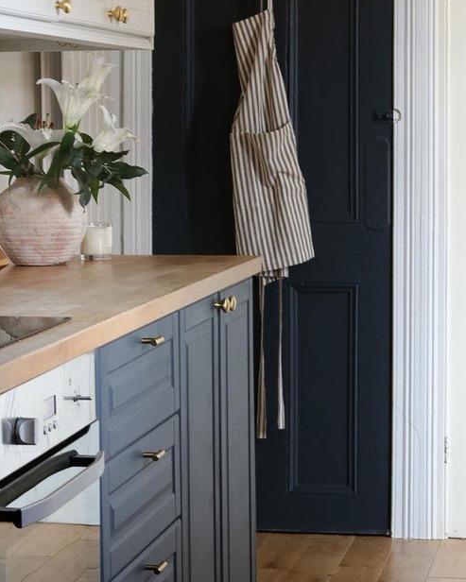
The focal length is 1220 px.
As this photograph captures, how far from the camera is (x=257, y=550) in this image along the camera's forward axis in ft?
12.8

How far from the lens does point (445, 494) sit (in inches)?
159

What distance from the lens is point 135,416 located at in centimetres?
218

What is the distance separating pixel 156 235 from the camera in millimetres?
4080

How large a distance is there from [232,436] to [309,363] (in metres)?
1.16

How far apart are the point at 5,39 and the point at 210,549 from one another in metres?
1.35

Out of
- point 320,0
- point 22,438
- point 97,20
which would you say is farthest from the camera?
point 320,0

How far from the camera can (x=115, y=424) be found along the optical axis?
2.08 meters

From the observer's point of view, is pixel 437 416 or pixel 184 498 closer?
pixel 184 498

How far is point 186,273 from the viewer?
2.73 m

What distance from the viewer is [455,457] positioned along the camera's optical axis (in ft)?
13.3

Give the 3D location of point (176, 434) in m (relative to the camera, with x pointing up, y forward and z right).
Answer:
(-0.29, 2.44, -0.11)

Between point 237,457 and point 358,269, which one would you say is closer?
point 237,457

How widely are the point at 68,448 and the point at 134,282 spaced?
2.42 feet

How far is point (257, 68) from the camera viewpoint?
12.7ft

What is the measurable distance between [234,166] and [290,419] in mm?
858

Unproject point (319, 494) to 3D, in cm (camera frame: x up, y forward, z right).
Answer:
(-68, 405, 29)

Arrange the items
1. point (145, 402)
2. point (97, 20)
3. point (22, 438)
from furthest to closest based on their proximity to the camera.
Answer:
1. point (97, 20)
2. point (145, 402)
3. point (22, 438)

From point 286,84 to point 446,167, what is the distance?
0.58 meters

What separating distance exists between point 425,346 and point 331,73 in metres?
0.94

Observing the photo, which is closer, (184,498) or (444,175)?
(184,498)

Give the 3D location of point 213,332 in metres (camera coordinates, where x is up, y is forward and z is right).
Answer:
(-0.09, 2.72, -0.04)

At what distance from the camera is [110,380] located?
2.05m
